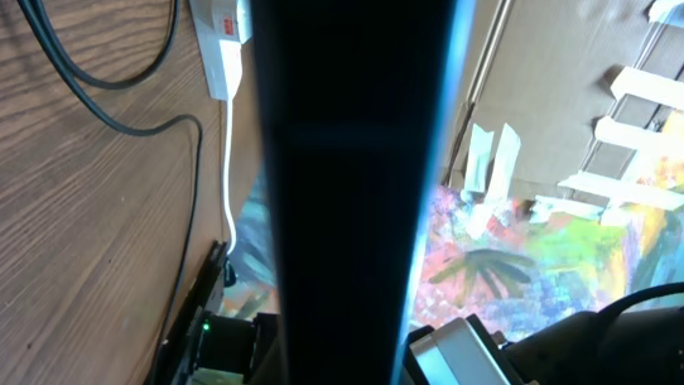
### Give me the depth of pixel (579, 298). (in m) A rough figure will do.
Pixel (579, 298) sits about 1.25 m away.

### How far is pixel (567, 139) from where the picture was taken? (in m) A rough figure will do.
0.95 m, roughly.

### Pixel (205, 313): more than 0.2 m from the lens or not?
yes

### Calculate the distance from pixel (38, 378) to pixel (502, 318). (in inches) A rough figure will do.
It's about 52 in.

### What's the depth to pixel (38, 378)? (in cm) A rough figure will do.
That's 25 cm.

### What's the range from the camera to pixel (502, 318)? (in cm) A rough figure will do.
It's 133 cm away.

